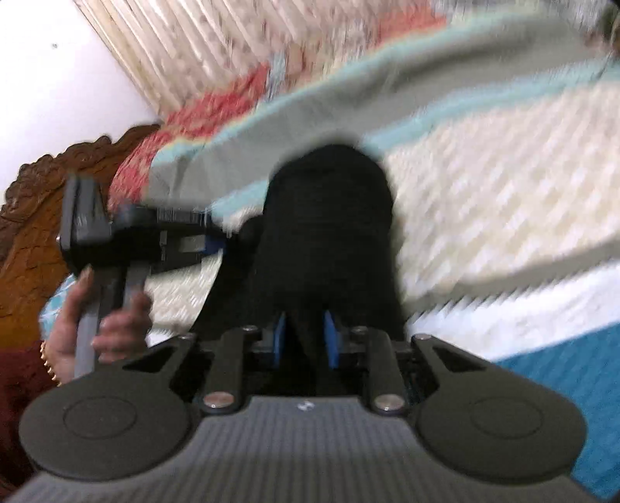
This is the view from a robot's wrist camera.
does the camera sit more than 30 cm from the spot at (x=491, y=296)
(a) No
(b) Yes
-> a
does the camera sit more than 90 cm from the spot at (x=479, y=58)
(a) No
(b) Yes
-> a
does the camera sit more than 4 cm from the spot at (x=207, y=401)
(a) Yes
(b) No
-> a
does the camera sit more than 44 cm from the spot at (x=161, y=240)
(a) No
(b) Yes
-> a
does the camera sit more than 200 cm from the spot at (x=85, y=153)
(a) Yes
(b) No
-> b
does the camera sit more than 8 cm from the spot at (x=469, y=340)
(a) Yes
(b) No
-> a
